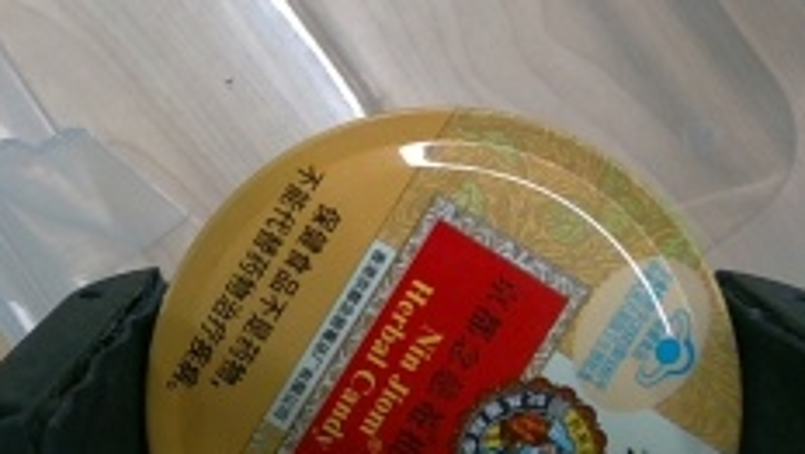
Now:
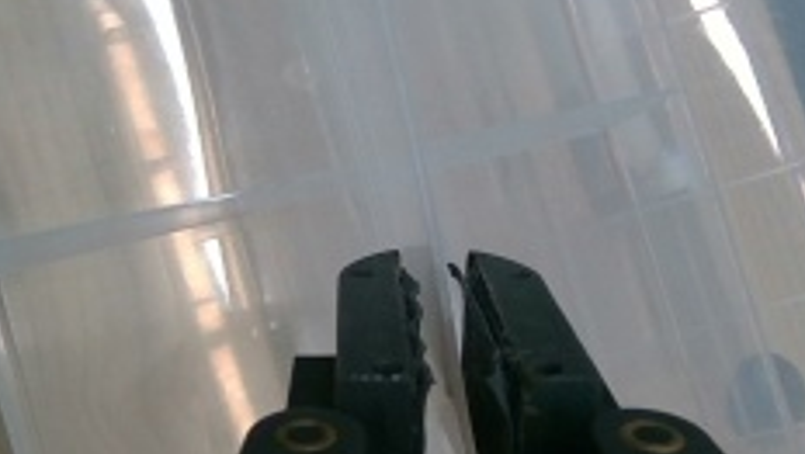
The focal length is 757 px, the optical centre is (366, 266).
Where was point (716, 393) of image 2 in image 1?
out of view
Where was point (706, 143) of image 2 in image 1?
out of view
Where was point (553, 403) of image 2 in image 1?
on the gripper
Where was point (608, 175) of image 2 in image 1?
out of view
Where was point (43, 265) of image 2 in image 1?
out of view
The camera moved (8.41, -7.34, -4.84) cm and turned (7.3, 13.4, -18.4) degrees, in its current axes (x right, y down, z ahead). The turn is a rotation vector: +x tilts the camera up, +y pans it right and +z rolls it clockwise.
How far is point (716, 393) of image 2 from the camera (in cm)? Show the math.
Same point in image 1: out of view, so can't triangulate
Estimated depth ≈ 33.4 cm
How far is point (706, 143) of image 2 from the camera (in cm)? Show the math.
Same point in image 1: out of view, so can't triangulate
Estimated depth ≈ 34.7 cm
